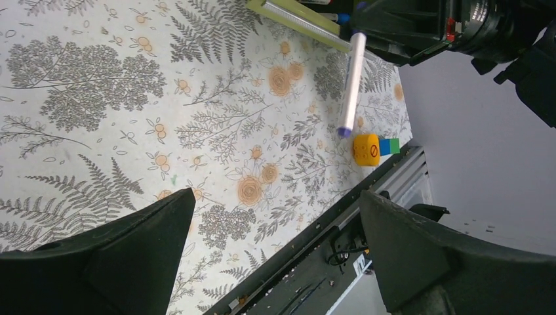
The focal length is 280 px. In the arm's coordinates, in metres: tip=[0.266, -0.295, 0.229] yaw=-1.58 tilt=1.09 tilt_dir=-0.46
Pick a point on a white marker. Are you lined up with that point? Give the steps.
White marker: pixel (358, 41)
Where the gripper would land, going straight down: (152, 184)
Error right in the picture: about 0.113 m
Error up in the picture: about 0.128 m
Picture right, in the arm's axes = (cos(yaw), sin(yaw)) = (cos(-1.58), sin(-1.58)) = (-0.009, -1.000)
Picture up, in the arm's axes = (-sin(yaw), cos(yaw)) = (1.000, -0.009)
Move = error right * picture right + error up * picture up = 0.113 * (-0.009, -1.000) + 0.128 * (1.000, -0.009) = (0.127, -0.114) m
Goal = tip + move = (0.266, -0.295) + (0.127, -0.114) = (0.393, -0.409) m
Length of the move = sqrt(0.127^2 + (-0.114)^2) = 0.171 m
Lined up (within 0.02 m)? 0.171 >= 0.02, so no
